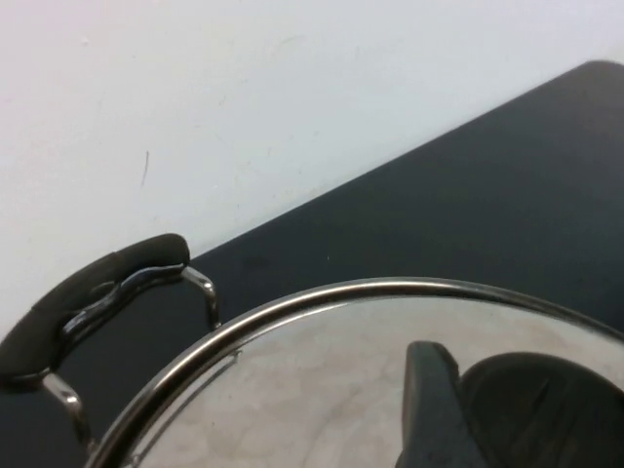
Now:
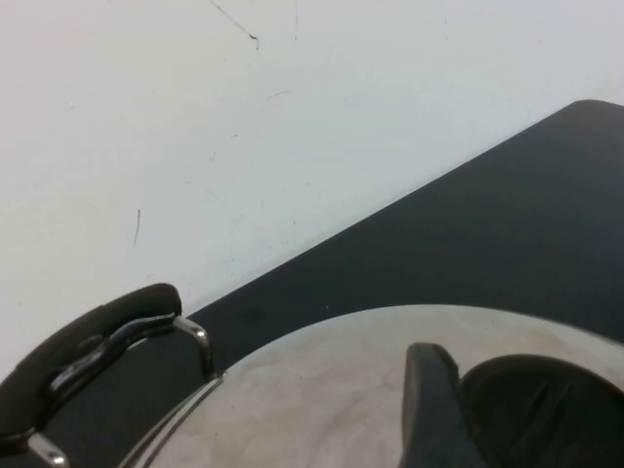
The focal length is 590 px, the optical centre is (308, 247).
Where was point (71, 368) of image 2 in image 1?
[84, 312]
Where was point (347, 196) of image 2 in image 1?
[354, 147]
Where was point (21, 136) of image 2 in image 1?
[32, 71]
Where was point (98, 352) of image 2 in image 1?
[110, 298]
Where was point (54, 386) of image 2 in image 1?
[66, 329]
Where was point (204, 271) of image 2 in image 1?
[208, 216]
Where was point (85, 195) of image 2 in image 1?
[93, 135]
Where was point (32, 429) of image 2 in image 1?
[47, 369]
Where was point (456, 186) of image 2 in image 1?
[465, 143]
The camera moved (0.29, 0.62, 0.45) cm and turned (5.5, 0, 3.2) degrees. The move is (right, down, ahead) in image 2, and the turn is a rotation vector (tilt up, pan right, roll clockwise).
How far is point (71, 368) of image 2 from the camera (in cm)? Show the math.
In image 1: (84, 312)
Lens distortion: small
With the camera's turn undone = (84, 312) rotated by (-5.5, 0, -3.2) degrees = (86, 383)
Shift in x = 86 - 71 = 15 px
Pixels from centre = 86 - 308 = -222 px
Depth = (focal length × move right - pixels from centre × move ahead) / shift = (590 × 0.29 - (-222) × 0.45) / 15 = (171.1 - (-99.9)) / 15 = 271 / 15 = 18.1 cm
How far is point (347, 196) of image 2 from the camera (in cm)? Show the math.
In image 1: (354, 147)
Lens distortion: small
With the camera's turn undone = (354, 147) rotated by (-5.5, 0, -3.2) degrees = (349, 202)
Shift in y = 202 - 196 = 6 px, too small to triangulate
Estimated depth ≈ 54.5 cm
